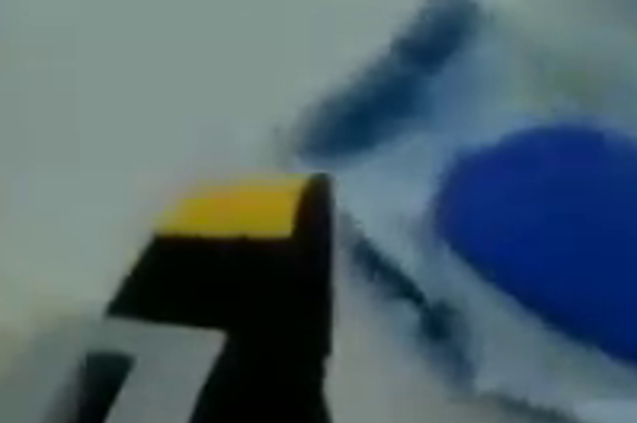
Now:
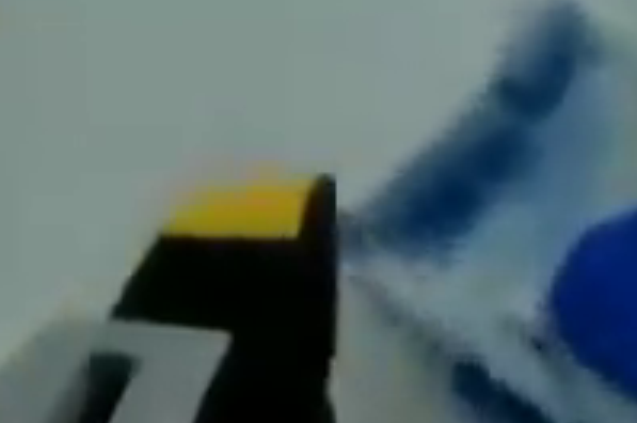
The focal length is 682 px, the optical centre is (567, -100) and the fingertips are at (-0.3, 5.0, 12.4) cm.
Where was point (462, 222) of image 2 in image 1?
[366, 146]
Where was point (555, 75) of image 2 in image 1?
[446, 39]
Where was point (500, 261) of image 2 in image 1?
[397, 175]
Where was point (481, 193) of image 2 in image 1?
[383, 125]
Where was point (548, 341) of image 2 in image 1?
[427, 234]
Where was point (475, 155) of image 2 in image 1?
[378, 96]
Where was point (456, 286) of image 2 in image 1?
[358, 192]
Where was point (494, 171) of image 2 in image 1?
[394, 109]
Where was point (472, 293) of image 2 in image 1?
[371, 197]
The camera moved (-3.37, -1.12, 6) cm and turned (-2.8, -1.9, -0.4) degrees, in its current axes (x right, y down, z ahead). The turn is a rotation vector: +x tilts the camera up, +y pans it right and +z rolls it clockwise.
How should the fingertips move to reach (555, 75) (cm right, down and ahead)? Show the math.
In image 1: (446, 39)
Lens distortion: small
With the camera's turn undone = (446, 39) rotated by (2.8, 1.9, 0.4) degrees = (469, 3)
Disparity in x = 469 − 555 = -86 px
Pixels from centre = 469 − 567 = -98 px
Depth = (focal length × move right − pixels from centre × move ahead) ÷ disparity = (682 × (-3.37) − (-98) × 6) ÷ (-86) = (-2298.34 − (-588)) ÷ (-86) = -1710.34 ÷ (-86) = 19.9 cm
Right of the camera = (x − centre x) × depth ÷ focal length = (555 − 567) × 19.9 ÷ 682 = -0.4 cm
Down from the camera = (y − centre y) × depth ÷ focal length = (75 − (-100)) × 19.9 ÷ 682 = 5.1 cm
Offset = (right, down, depth) − fingertips = (-0.4, 5.1, 19.9) − (-0.3, 5.0, 12.4) = (-0.1, 0.1, 7.5) cm
Between the fingers? no
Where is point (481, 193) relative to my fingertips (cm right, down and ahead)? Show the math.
In image 1: (383, 125)
Lens distortion: significant, but it mostly cancels in the depth
With the camera's turn undone = (383, 125) rotated by (2.8, 1.9, 0.4) degrees = (408, 86)
Disparity in y = 86 − 193 = -107 px
Pixels from centre = 86 − (-100) = 186 px
Depth = (focal length × move down − pixels from centre × move ahead) ÷ disparity = (682 × (-1.12) − 186 × 6) ÷ (-107) = (-763.84 − 1116) ÷ (-107) = -1879.84 ÷ (-107) = 17.6 cm
Right of the camera ≈ -2.4 cm
Down from the camera ≈ 8.1 cm
Offset = (right, down, depth) − fingertips = (-2.4, 8.1, 17.6) − (-0.3, 5.0, 12.4) = (-2.1, 3.1, 5.2) cm
Between the fingers? no
